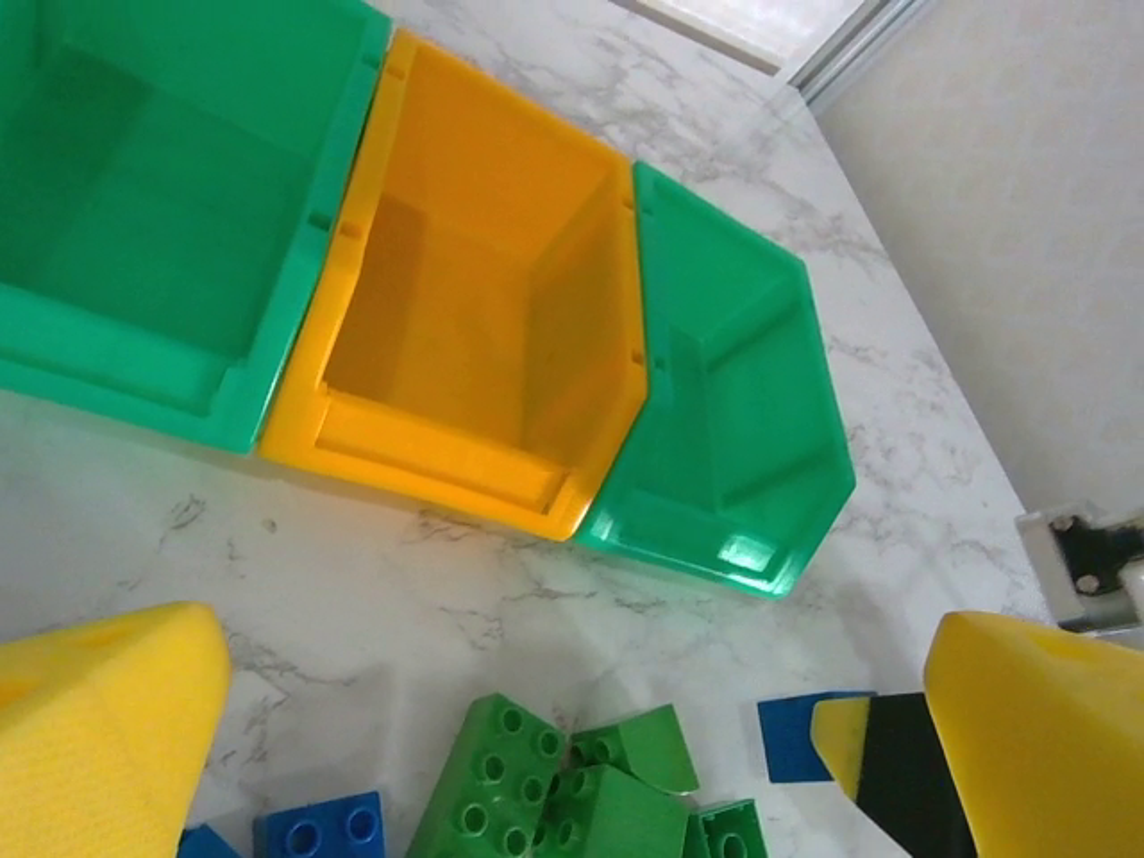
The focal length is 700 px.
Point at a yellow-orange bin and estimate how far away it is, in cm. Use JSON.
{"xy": [465, 304], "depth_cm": 33.8}
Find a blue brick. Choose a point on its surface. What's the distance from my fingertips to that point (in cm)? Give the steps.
Where the fingertips would meet: at (576, 644), depth ≈ 9.5 cm
Blue brick: at (322, 828), depth ≈ 19.2 cm
Forward = object depth - fingertip depth = 19.2 - 9.5 = 9.7 cm
Right of the fingertips ≈ -7.0 cm
Down from the fingertips ≈ 8.2 cm
Total distance = √(forward² + right² + down²) = √(9.7² + (-7.0)² + 8.2²) = 14.5 cm
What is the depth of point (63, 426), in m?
0.221
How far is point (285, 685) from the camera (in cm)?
22.4
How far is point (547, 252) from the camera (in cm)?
36.0
